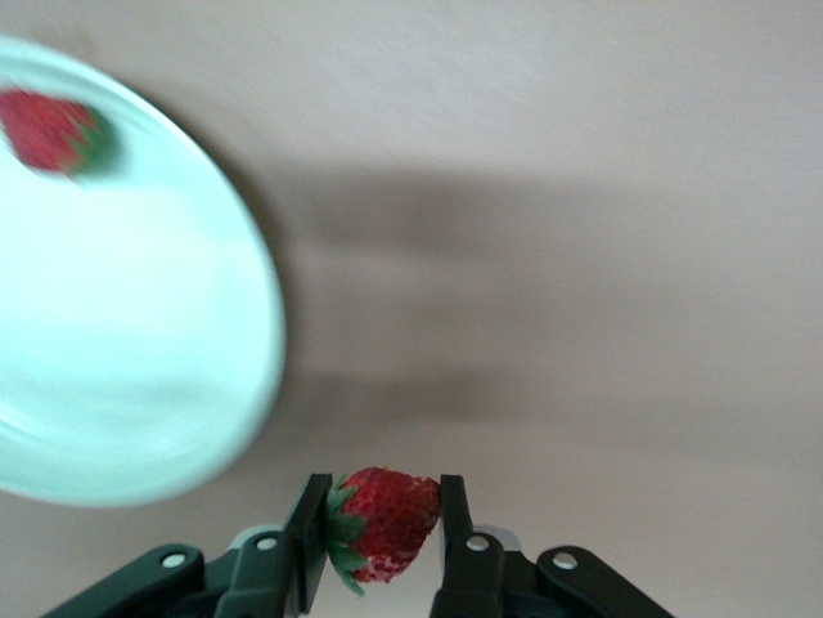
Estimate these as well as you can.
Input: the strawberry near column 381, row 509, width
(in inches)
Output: Something like 1.1in.
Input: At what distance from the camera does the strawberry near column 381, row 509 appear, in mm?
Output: I'd estimate 135mm.
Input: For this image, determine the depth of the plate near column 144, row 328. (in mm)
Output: Approximately 232mm.
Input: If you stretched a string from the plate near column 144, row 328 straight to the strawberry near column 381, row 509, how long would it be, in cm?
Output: About 15.9cm, straight-line.
